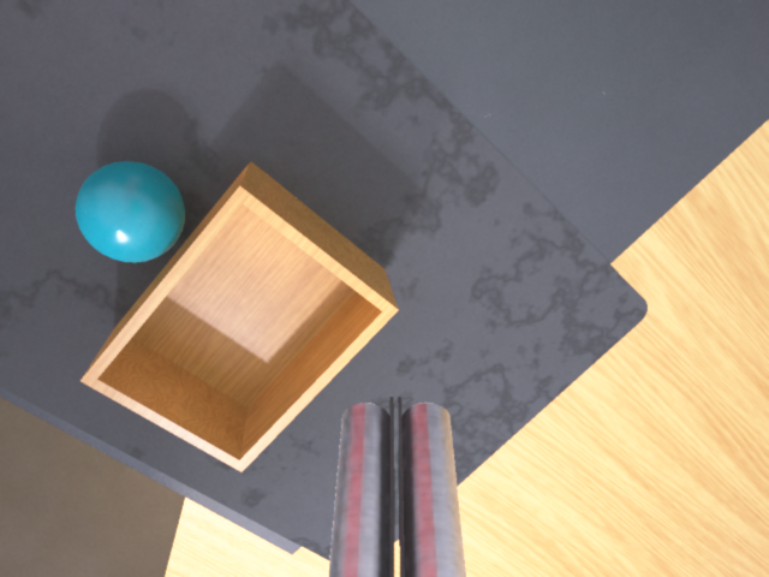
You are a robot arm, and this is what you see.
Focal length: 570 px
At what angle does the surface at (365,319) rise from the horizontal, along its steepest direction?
89°.
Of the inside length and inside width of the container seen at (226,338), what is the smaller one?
5 inches.
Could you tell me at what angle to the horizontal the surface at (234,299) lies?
0°.
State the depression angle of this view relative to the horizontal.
65°.
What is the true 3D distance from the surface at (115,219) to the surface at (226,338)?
6 inches.
